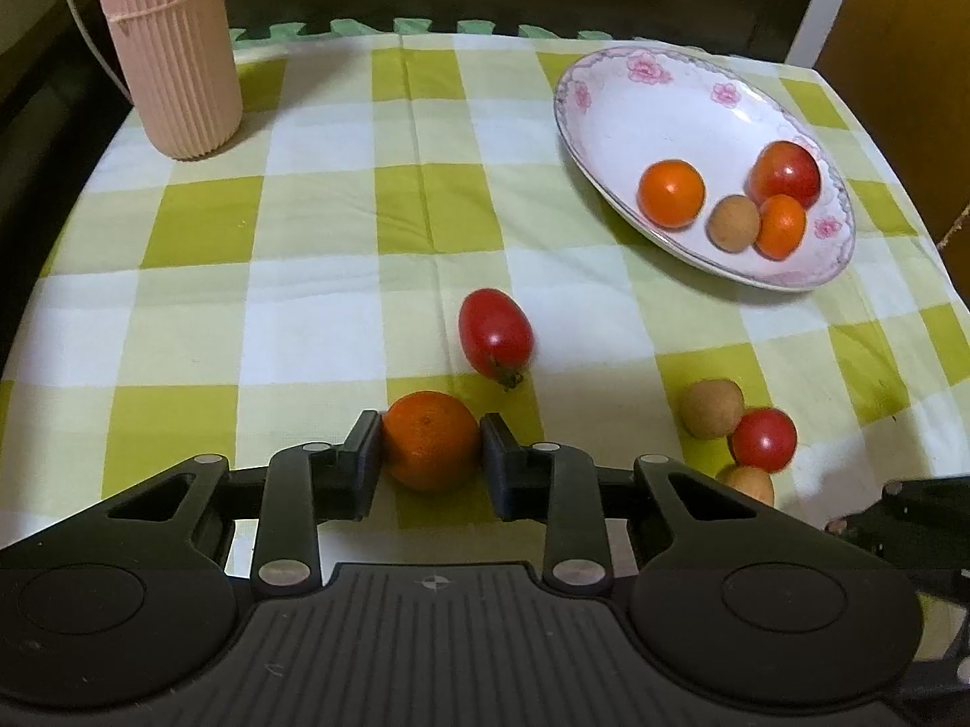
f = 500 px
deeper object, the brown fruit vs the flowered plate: the flowered plate
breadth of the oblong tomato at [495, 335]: 30 mm
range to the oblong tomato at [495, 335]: 173 mm
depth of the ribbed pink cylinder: 164 mm
